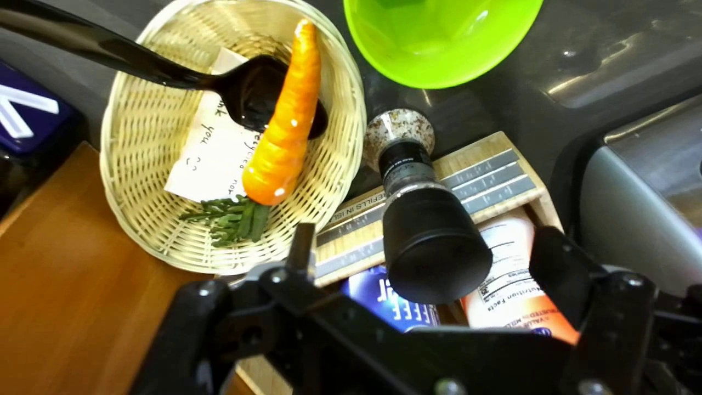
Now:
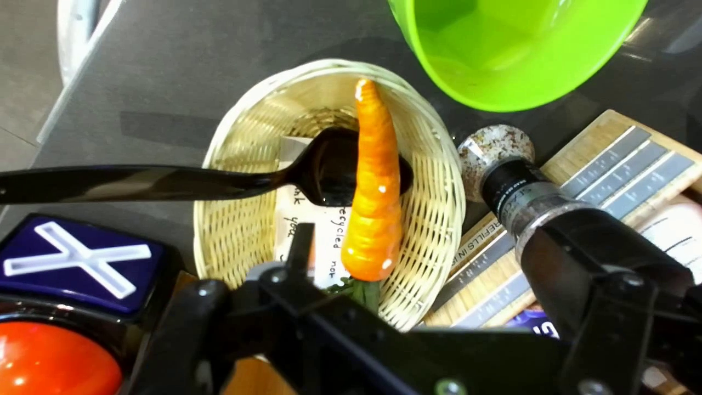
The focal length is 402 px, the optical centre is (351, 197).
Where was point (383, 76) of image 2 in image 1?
[323, 23]
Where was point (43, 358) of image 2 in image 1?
out of view
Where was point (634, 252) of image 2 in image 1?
[457, 226]
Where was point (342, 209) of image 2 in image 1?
[257, 135]
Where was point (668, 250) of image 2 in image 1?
[494, 247]
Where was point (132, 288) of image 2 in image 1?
[30, 134]
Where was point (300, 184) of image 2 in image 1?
[225, 96]
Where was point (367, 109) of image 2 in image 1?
[301, 47]
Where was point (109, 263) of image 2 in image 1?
[12, 103]
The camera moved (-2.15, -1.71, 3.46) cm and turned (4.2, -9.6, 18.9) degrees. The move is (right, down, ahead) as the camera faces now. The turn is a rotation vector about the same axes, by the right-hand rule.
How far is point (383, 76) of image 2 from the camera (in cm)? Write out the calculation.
Same point in image 1: (323, 23)
Lens distortion: small
With the camera's turn undone = (323, 23) rotated by (-4.2, 9.6, -18.9) degrees = (341, 65)
Disparity in x = 341 - 383 = -42 px
Pixels from centre = 341 - 351 = -10 px
Depth = (focal length * move right - pixels from centre * move ahead) / disparity = (402 * (-2.15) - (-10) * 3.46) / (-42) = (-864.3 - (-34.6)) / (-42) = -829.7 / (-42) = 19.8 cm
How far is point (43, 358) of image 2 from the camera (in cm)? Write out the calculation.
Same point in image 1: out of view, so can't triangulate
Estimated depth: about 22.2 cm
